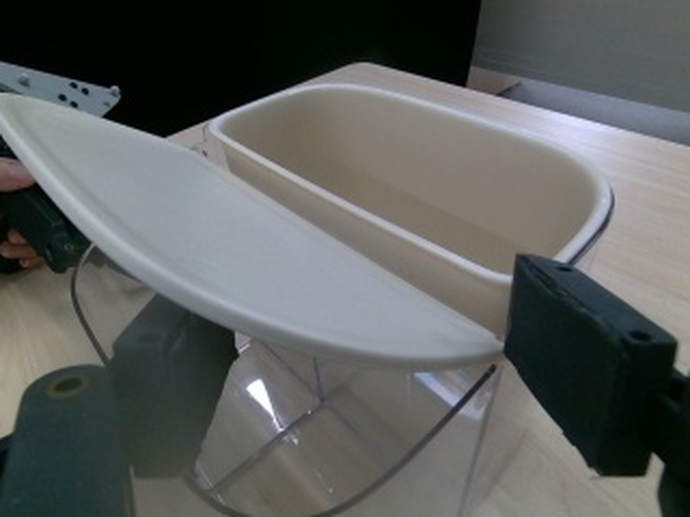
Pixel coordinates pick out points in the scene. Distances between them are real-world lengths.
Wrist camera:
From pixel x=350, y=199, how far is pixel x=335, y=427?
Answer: 12.1 centimeters.
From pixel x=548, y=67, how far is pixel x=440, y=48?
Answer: 52.2 centimeters.
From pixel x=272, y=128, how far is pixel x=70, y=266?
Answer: 16.6 centimeters.
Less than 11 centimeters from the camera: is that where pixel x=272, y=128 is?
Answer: No.
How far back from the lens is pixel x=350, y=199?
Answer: 25.7 centimeters.
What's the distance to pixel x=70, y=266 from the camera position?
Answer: 28.9 centimeters.
